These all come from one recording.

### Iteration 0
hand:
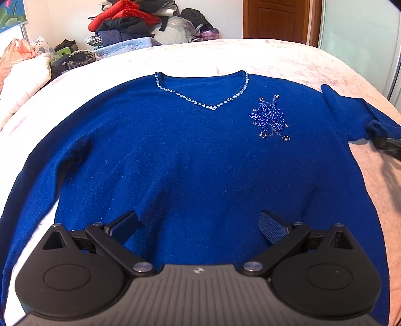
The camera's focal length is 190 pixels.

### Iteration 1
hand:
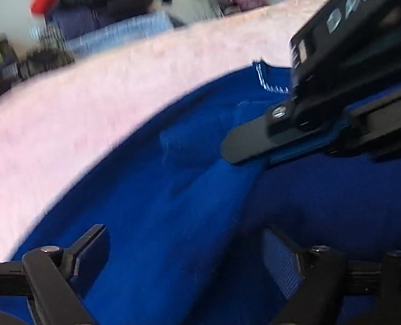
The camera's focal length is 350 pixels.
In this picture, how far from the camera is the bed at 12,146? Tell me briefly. The depth is 44.4 centimeters.
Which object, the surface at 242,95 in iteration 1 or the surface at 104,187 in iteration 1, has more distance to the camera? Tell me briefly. The surface at 242,95 in iteration 1.
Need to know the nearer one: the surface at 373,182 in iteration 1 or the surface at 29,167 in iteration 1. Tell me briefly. The surface at 373,182 in iteration 1 is the nearer one.
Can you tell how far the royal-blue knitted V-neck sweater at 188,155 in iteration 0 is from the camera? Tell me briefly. Its depth is about 21.5 centimeters.
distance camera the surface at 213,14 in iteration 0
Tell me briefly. The depth is 162.1 centimeters.
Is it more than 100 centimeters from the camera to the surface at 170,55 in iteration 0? no
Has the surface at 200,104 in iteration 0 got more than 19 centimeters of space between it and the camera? yes
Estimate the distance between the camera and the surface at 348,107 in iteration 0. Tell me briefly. I'd say 27.0 centimeters.
